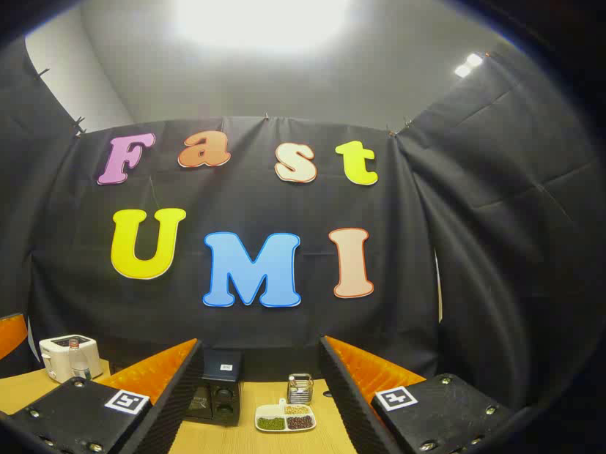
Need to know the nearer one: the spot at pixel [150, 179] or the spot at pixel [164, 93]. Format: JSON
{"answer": "spot at pixel [150, 179]"}
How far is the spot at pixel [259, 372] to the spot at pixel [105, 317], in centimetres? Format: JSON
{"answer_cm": 63.6}
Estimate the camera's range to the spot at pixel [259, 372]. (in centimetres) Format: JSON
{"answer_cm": 66.2}
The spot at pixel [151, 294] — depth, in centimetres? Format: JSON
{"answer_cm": 66.7}
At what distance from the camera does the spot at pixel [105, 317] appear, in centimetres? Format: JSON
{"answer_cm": 58.2}
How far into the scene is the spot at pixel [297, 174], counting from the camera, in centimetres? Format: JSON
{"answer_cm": 95.9}
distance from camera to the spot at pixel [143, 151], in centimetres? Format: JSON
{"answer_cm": 86.2}
